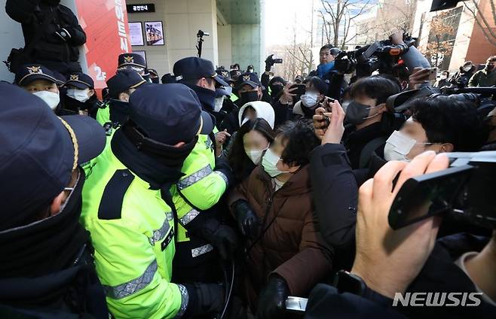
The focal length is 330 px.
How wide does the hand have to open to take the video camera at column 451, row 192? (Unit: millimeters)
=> 86 mm.
